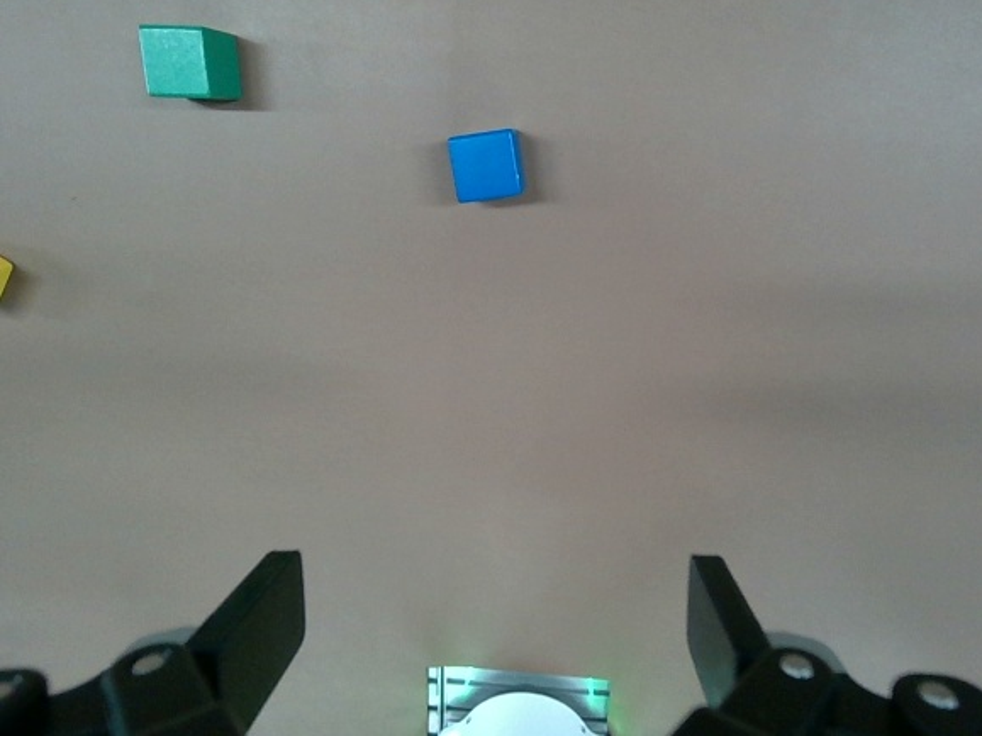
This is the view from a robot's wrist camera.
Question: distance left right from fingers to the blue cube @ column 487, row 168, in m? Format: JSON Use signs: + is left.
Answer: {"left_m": 0.031}

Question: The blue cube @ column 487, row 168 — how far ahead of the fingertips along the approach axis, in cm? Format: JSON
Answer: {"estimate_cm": 35.5}

